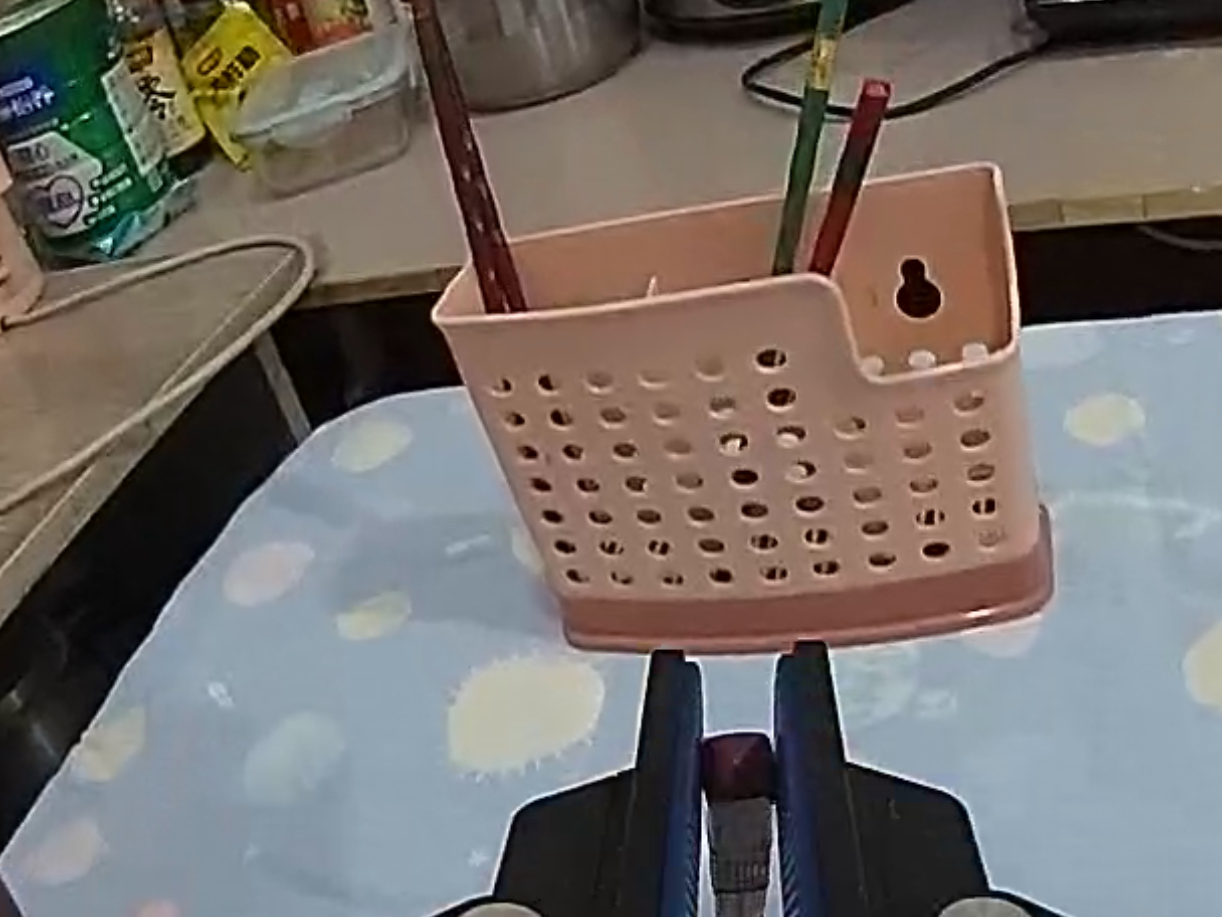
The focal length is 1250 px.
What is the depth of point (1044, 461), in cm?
50.1
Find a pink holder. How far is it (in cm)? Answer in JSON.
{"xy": [756, 423], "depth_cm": 39.9}
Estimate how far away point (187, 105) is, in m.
1.02
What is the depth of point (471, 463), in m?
0.60
